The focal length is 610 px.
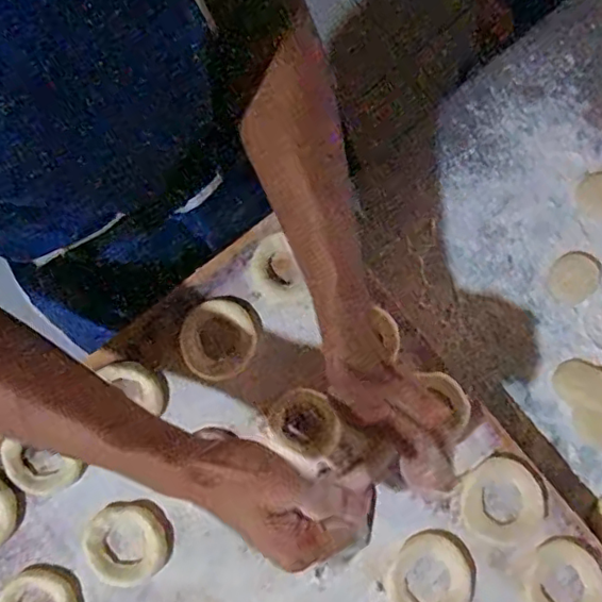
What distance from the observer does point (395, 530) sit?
488mm

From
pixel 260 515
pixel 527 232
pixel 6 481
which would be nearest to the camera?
pixel 260 515

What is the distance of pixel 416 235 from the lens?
1.863ft

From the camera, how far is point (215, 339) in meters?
0.51

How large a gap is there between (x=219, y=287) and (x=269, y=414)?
11.6cm

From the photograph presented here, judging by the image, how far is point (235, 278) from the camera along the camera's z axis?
0.52 meters

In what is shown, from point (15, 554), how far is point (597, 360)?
518 millimetres

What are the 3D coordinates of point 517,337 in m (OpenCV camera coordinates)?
(0.194, 0.033, 0.546)

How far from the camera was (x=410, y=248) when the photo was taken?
1.861 feet

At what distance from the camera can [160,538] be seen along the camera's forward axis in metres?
0.48

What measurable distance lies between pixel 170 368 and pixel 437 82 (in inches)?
14.45

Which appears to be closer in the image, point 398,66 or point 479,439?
point 479,439

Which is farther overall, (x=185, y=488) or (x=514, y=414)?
(x=514, y=414)

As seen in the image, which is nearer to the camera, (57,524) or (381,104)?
(57,524)

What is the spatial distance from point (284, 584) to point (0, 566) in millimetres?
227

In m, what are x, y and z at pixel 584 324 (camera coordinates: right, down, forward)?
(0.253, 0.021, 0.545)

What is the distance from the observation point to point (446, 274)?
559 mm

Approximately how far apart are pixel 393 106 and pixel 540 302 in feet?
0.76

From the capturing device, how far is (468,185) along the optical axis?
0.57 m

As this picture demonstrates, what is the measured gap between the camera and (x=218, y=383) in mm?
514

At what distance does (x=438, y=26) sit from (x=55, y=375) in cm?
46.6

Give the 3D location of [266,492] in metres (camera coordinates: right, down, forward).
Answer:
(-0.020, 0.109, 0.346)

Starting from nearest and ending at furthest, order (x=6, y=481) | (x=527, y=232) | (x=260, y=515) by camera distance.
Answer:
(x=260, y=515) → (x=6, y=481) → (x=527, y=232)
